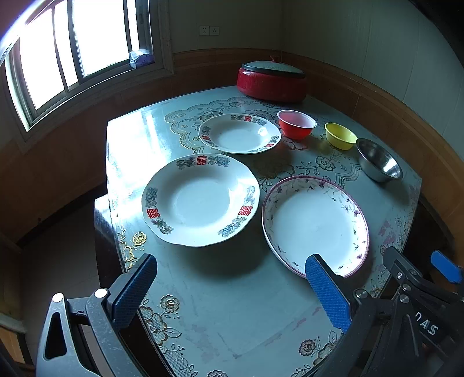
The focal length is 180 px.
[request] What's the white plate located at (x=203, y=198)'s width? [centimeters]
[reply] It's about 19.4 centimeters across.
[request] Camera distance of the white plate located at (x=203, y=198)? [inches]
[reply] Depth: 12.6 inches.
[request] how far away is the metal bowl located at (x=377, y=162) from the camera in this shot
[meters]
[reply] About 0.403 meters from the camera.
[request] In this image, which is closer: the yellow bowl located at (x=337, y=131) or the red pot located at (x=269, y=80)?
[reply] Looks like the yellow bowl.
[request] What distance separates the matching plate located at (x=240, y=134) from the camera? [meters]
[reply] Close to 0.453 meters.
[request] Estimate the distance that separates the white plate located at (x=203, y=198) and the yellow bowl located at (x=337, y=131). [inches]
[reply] It's about 18.9 inches.
